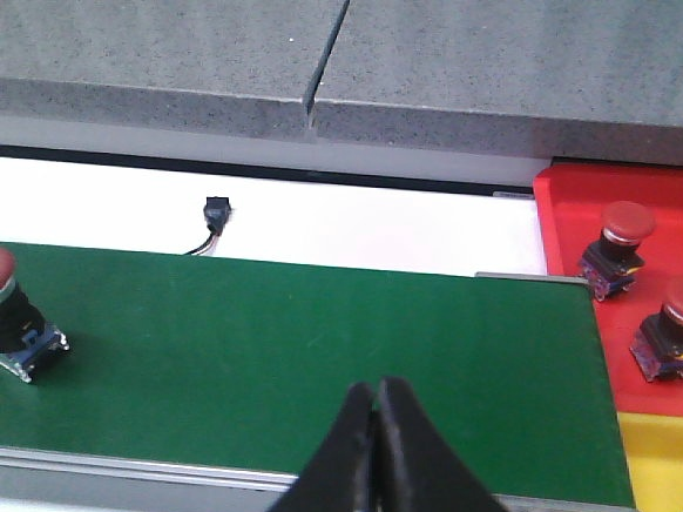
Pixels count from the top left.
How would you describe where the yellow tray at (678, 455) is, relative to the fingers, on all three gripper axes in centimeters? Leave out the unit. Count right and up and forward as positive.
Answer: [+19.1, -17.1, +21.0]
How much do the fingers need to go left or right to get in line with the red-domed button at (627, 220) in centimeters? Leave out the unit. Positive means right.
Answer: +17.9
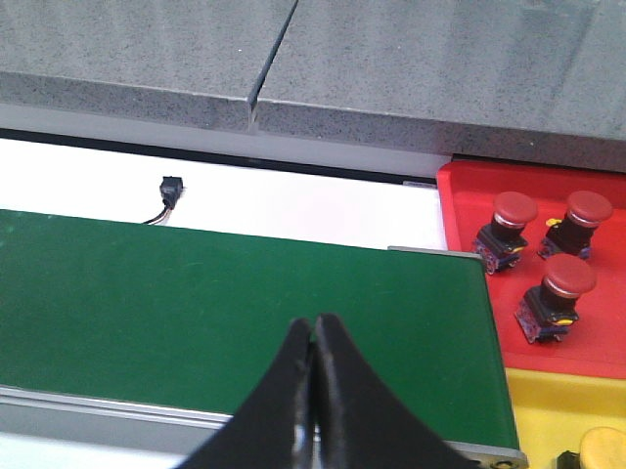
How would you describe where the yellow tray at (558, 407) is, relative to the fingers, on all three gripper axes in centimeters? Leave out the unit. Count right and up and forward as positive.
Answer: [+18.3, -18.9, +19.9]
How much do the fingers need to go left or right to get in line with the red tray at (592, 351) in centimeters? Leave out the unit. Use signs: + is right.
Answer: +23.2
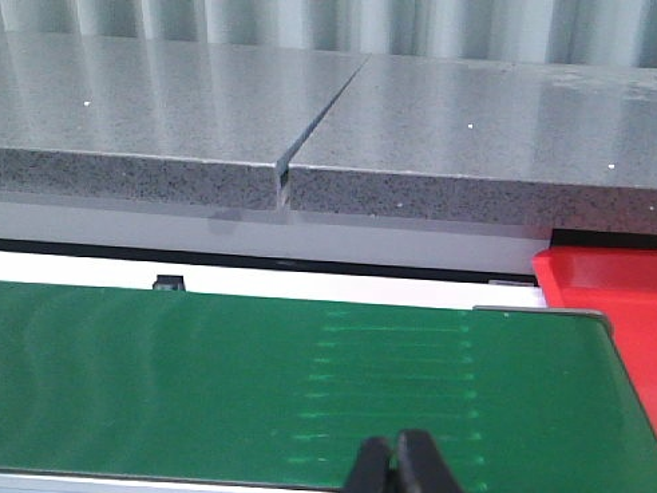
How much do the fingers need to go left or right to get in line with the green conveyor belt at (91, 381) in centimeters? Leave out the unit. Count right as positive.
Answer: -14.2
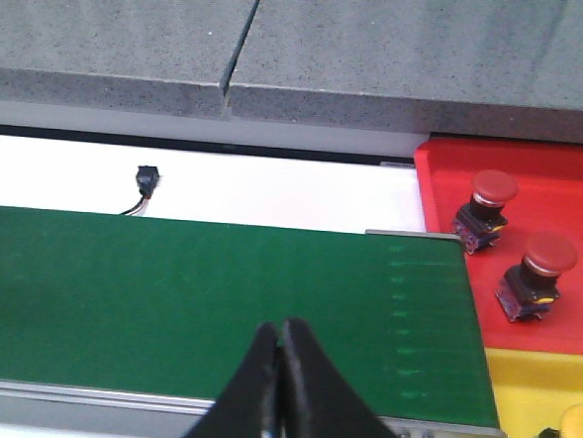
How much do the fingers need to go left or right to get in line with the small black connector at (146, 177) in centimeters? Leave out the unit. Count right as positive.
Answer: -14.5
